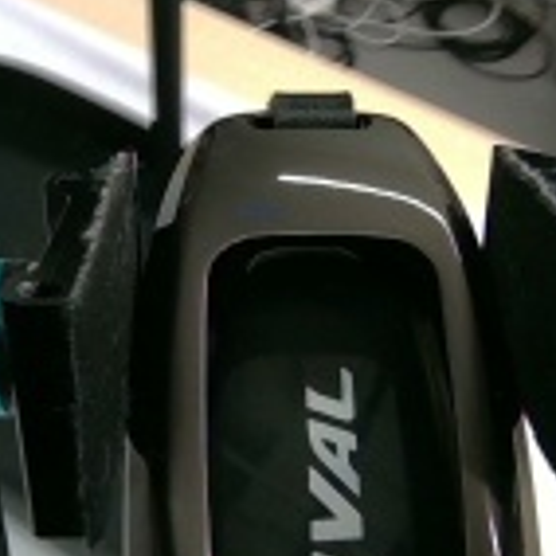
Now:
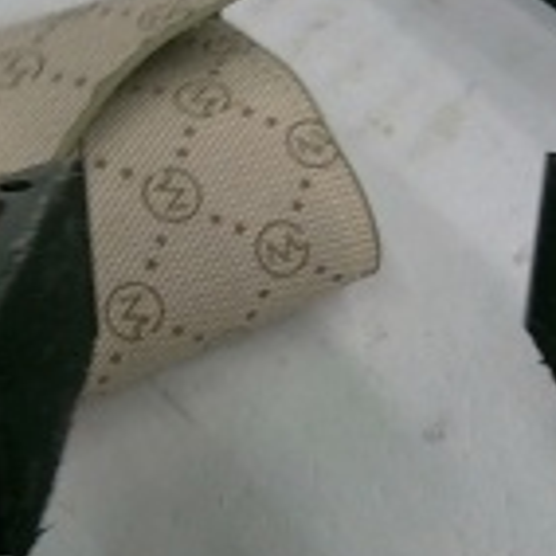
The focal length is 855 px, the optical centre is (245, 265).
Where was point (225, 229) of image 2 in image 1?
out of view
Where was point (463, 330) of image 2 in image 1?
out of view
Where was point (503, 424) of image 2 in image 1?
out of view
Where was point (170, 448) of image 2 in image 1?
out of view
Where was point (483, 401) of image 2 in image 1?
out of view
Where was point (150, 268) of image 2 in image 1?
out of view
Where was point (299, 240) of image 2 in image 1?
out of view
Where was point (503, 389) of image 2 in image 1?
out of view
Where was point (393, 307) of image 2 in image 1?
out of view
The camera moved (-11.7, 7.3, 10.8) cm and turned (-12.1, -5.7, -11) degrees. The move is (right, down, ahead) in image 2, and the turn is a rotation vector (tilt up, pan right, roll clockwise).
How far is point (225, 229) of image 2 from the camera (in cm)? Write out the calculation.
Match in image 1: out of view, so can't triangulate
Depth by eye ~ 12.1 cm
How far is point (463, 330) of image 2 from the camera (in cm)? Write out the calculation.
Match in image 1: out of view, so can't triangulate
Depth by eye ~ 14.8 cm
